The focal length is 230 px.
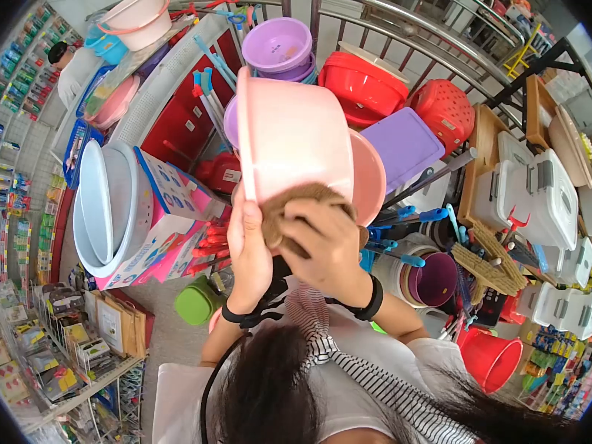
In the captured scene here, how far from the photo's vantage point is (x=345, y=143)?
0.888 ft

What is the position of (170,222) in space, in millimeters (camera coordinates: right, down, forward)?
(-405, 3, 654)

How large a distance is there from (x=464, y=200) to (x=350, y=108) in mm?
600

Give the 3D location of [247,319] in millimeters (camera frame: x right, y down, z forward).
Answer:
(-63, 129, 276)

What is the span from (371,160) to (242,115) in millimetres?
498

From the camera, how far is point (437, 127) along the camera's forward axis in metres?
0.808

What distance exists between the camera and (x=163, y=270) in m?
0.866

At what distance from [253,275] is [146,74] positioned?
1.024 m

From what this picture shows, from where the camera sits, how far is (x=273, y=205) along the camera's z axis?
246 millimetres

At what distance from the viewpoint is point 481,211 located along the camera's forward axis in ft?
2.395

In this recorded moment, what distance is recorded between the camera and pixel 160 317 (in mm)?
1281

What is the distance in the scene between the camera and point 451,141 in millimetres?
826

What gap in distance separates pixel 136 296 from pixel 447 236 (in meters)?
2.058

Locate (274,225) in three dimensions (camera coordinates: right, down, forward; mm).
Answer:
(-22, 4, 235)

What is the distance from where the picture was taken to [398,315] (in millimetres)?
330

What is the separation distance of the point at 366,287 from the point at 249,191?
181 mm

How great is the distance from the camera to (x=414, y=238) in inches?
35.91
